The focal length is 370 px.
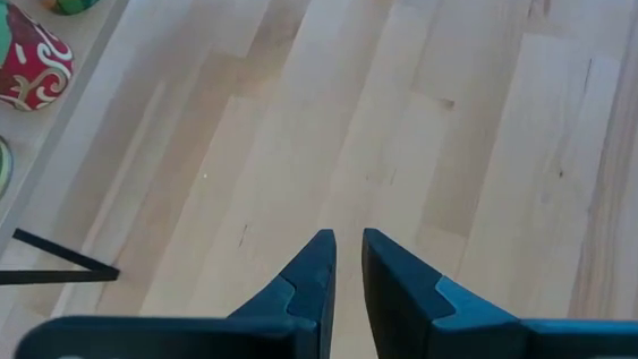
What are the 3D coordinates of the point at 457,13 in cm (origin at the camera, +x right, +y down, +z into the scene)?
(15.2, -18.3, 40.4)

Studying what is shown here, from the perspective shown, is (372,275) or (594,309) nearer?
(372,275)

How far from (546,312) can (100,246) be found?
0.444 m

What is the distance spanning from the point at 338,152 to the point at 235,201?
0.391 feet

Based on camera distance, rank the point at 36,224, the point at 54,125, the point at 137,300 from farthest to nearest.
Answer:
the point at 36,224 → the point at 137,300 → the point at 54,125

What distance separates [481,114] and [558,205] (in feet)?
0.364

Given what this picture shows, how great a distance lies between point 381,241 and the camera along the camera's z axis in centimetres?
9.7

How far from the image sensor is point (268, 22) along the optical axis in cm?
43.2

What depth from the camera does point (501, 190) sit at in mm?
352

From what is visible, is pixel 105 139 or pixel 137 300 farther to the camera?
pixel 105 139

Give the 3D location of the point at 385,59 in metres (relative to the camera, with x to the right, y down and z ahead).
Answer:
(0.073, -0.131, 0.401)

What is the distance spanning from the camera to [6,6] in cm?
22.2

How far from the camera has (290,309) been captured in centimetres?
6.1

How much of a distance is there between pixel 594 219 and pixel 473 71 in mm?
180

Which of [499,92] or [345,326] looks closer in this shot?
[345,326]

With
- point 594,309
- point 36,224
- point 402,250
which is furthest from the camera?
point 36,224

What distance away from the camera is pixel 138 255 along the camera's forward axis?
1.252 ft

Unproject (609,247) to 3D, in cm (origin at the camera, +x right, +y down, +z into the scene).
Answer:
(25.8, 6.1, 32.8)

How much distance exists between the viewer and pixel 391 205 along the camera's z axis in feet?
1.186

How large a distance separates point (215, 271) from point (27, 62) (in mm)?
232

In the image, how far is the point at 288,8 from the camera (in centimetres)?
43.4

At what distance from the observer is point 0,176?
247 millimetres

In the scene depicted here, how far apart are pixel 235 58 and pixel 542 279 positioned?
1.275ft
